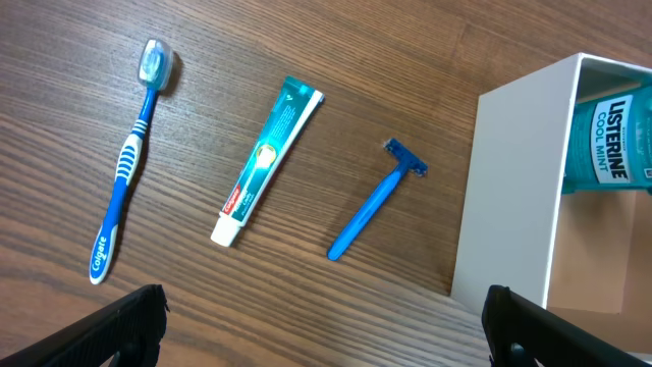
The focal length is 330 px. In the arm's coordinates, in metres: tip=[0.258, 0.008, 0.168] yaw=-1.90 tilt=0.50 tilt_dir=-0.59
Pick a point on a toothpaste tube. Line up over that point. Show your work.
Toothpaste tube: pixel (300, 98)
Going straight down, the gripper lands at: (294, 231)
Gap right in the picture ≈ 0.002 m
Gap up in the picture ≈ 0.108 m
Picture right, in the arm's axes = (cos(yaw), sin(yaw)) = (cos(-1.90), sin(-1.90)) = (-0.323, -0.946)
Picture up, in the arm's axes = (-sin(yaw), cos(yaw)) = (0.946, -0.323)
Move = gap right × picture right + gap up × picture up = 0.002 × (-0.323, -0.946) + 0.108 × (0.946, -0.323) = (0.102, -0.037) m
New position = tip + move = (0.258, 0.008) + (0.102, -0.037) = (0.360, -0.029) m
Length of the move = √(0.102² + (-0.037)²) = 0.109 m
Already lined up (within 0.02 m)? 0.109 ≥ 0.02, so no
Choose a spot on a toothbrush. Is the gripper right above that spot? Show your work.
Toothbrush: pixel (155, 66)
Going straight down, the gripper lands at: (294, 231)
Gap right in the picture ≈ -0.103 m
Gap up in the picture ≈ 0.122 m
Picture right, in the arm's axes = (cos(yaw), sin(yaw)) = (cos(-1.90), sin(-1.90)) = (-0.323, -0.946)
Picture up, in the arm's axes = (-sin(yaw), cos(yaw)) = (0.946, -0.323)
Move = gap right × picture right + gap up × picture up = -0.103 × (-0.323, -0.946) + 0.122 × (0.946, -0.323) = (0.149, 0.058) m
New position = tip + move = (0.258, 0.008) + (0.149, 0.058) = (0.407, 0.066) m
Length of the move = √(0.149² + 0.058²) = 0.160 m
Lined up (within 0.02 m)? 0.160 ≥ 0.02, so no
